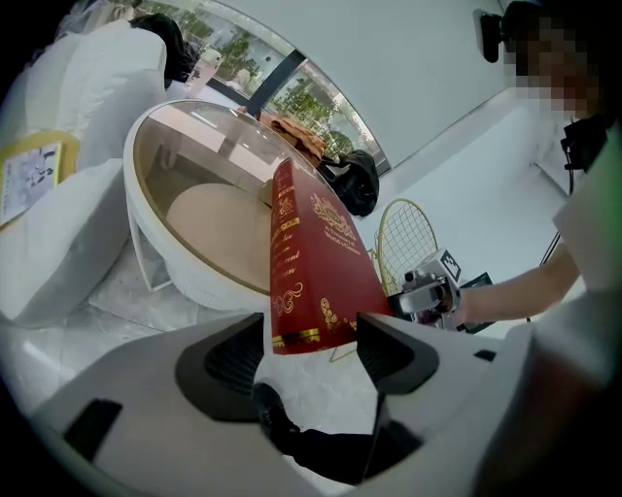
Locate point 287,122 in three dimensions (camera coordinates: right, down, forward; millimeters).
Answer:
(-107, -569, 565)

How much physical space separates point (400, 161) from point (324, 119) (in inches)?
23.46

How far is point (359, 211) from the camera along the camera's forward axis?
0.847 metres

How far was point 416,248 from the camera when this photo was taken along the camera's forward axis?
934 millimetres

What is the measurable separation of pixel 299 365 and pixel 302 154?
36.78 inches

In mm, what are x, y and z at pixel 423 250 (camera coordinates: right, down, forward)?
(819, 47, 910)

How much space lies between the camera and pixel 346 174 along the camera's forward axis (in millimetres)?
758

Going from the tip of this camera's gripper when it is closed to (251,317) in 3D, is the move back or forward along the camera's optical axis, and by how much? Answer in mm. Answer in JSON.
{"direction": "back", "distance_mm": 40}

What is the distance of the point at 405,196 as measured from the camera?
0.828 m

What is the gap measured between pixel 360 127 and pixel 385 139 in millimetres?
234

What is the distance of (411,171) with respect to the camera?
31.69 inches

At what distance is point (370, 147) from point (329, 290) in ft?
3.884

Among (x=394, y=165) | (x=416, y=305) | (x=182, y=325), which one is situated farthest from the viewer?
(x=394, y=165)

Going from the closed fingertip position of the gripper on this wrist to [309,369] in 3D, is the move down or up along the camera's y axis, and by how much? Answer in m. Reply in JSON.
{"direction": "down", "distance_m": 0.481}

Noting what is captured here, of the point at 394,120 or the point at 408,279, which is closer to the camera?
the point at 408,279

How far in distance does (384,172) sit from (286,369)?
4.268 ft

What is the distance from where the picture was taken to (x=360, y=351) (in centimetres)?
7.6

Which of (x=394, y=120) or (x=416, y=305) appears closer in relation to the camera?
(x=416, y=305)

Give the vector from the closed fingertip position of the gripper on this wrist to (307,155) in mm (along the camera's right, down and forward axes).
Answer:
(-20, -470, 518)

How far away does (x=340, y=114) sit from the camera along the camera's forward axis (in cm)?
76.5

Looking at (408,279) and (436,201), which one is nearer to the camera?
(408,279)

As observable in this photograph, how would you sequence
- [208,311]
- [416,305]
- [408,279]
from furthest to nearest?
[208,311], [408,279], [416,305]

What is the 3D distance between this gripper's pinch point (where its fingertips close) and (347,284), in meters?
0.032

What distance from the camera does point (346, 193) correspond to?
2.536 feet

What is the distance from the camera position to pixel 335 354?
2.125 ft

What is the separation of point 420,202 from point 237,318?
1.188 meters

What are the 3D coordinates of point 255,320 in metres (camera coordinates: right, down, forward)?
(-0.029, 0.040, 0.070)
